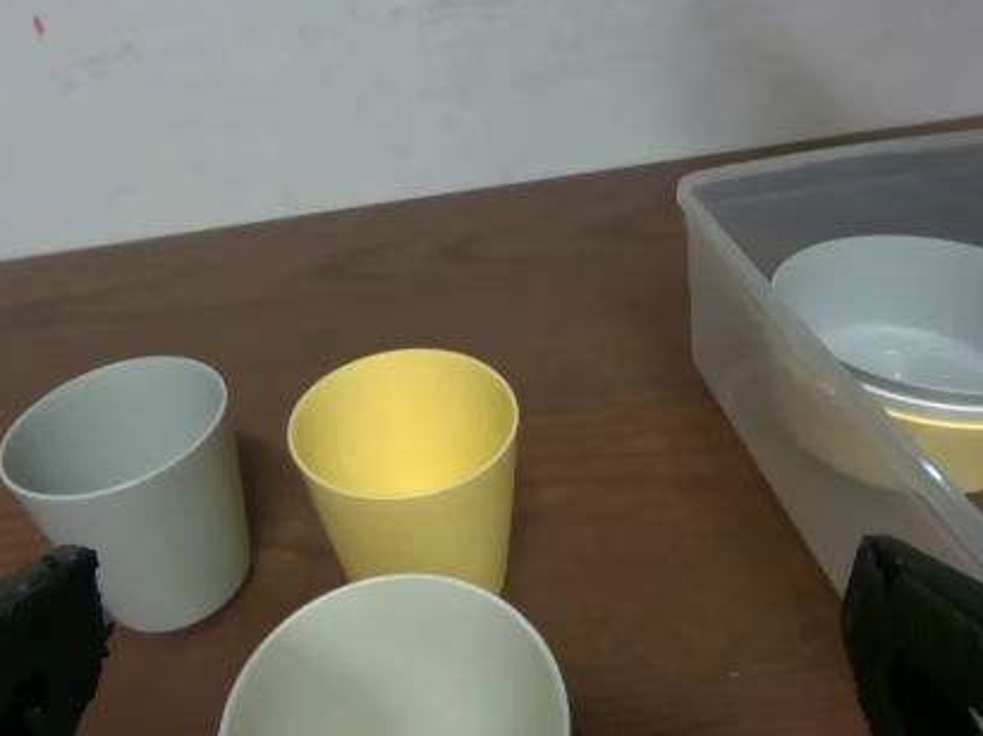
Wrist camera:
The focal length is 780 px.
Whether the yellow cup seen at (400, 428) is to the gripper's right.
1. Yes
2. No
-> 2. No
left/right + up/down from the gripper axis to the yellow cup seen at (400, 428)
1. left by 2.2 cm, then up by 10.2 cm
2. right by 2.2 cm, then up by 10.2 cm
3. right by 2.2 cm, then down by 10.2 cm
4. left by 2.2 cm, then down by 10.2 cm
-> 4. left by 2.2 cm, then down by 10.2 cm
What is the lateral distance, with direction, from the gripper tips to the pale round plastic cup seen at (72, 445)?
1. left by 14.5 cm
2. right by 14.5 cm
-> 1. left by 14.5 cm
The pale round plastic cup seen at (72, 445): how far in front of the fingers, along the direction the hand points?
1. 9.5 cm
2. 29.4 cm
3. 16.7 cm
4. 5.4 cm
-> 3. 16.7 cm
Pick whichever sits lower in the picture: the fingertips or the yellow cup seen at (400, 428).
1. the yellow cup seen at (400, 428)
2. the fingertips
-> 2. the fingertips
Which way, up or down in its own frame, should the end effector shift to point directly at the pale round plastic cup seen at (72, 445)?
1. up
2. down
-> 2. down
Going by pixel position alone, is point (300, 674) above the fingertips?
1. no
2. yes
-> 1. no
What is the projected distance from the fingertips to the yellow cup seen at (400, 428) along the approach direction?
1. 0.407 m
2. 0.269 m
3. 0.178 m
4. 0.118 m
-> 3. 0.178 m
